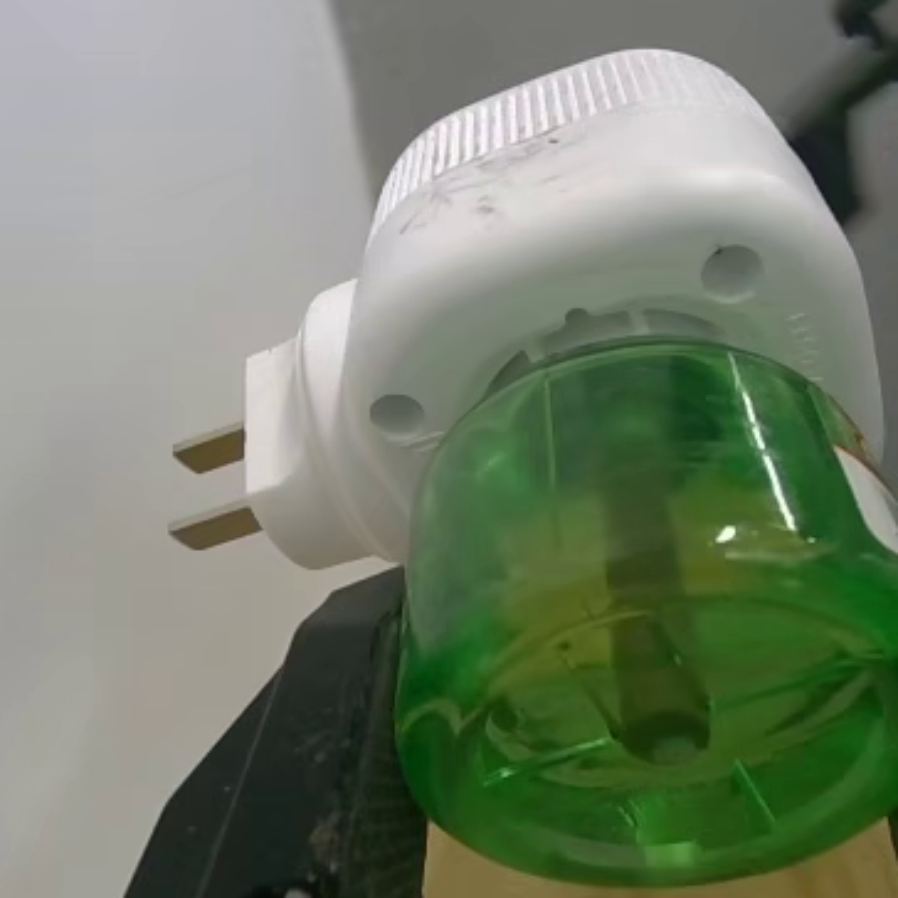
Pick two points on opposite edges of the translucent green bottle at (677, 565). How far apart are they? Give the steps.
Actual span ≈ 4.3 cm
Opposite edges: (677, 344), (677, 884)
Span in the image = 884 − 344 = 540 px
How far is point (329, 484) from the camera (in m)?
0.100
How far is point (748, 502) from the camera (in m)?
0.066
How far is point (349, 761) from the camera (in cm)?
6.5
